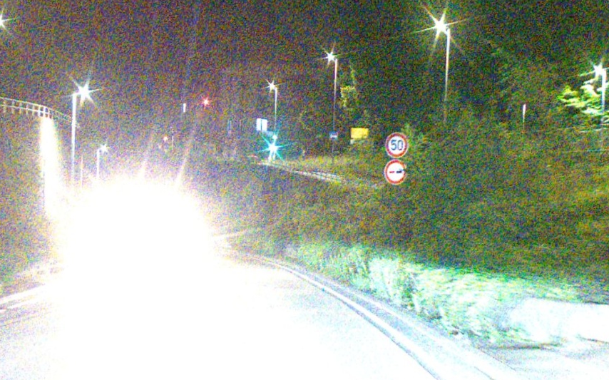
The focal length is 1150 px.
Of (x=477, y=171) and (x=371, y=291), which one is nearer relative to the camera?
(x=477, y=171)

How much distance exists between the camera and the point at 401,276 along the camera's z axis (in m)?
25.3

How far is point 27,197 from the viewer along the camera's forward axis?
37289 millimetres

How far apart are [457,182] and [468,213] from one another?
1.47 meters

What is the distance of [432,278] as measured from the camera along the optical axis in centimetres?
1963

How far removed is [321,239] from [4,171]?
39.5ft

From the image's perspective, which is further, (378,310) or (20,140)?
(20,140)

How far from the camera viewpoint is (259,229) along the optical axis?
6759 cm

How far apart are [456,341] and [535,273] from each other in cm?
136

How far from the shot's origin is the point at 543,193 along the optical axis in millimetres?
17814

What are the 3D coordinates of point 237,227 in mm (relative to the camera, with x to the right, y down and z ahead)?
(-4455, 2358, 76752)

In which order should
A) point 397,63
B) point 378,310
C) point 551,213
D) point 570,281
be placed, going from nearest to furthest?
point 570,281 < point 551,213 < point 378,310 < point 397,63

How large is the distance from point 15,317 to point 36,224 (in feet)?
49.0

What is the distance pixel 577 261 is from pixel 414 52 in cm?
6479

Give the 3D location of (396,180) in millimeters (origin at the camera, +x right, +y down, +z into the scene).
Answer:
(2277, -228, 28368)

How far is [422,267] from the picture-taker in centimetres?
2077

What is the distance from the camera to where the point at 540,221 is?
16.9 metres

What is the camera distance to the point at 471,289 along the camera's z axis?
16.5 m

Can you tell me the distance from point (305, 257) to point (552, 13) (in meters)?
18.8

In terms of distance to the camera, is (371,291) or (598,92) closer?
(371,291)

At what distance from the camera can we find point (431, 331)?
54.7ft

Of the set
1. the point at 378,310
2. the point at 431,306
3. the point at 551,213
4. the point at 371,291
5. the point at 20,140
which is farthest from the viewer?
the point at 20,140

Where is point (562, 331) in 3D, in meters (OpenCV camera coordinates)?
(3.11, 1.63, 13.77)
